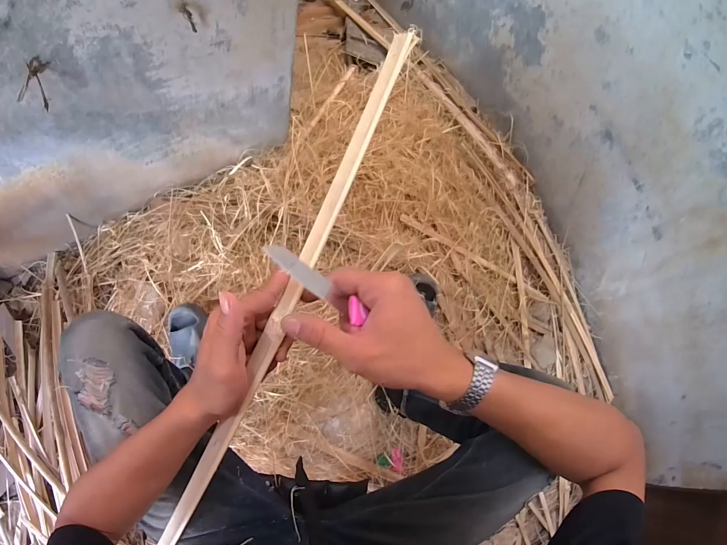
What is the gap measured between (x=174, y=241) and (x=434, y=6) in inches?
45.19

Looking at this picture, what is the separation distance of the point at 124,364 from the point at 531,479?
1.512ft

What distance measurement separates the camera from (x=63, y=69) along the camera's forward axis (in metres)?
0.32

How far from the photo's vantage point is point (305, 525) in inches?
16.91

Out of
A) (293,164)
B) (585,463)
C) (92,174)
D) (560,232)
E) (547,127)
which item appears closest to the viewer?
(585,463)

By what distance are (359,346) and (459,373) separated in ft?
0.27

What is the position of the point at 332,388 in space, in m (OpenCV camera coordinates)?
(-0.062, 0.260, 0.769)

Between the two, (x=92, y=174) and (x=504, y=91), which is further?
(x=504, y=91)

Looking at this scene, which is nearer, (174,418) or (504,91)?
(174,418)

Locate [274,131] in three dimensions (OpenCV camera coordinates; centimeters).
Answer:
(-20.0, -33.1, 77.2)

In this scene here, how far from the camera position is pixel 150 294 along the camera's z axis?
71.5 cm

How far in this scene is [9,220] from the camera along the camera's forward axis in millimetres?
481

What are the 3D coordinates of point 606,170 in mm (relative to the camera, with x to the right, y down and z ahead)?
(658, -246, 760)

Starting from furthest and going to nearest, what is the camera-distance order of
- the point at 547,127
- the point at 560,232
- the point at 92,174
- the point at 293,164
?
the point at 560,232 → the point at 547,127 → the point at 293,164 → the point at 92,174

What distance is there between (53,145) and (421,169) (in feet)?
2.76

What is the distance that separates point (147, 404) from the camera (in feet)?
1.03

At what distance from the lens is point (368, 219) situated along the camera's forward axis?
864 millimetres

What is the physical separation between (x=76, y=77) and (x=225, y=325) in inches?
18.42

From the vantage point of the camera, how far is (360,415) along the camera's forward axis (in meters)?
0.79

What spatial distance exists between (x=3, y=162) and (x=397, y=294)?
2.249 feet

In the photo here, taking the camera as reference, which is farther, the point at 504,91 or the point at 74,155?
the point at 504,91

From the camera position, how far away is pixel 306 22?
1063mm

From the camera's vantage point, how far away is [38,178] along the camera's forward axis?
1.499 ft
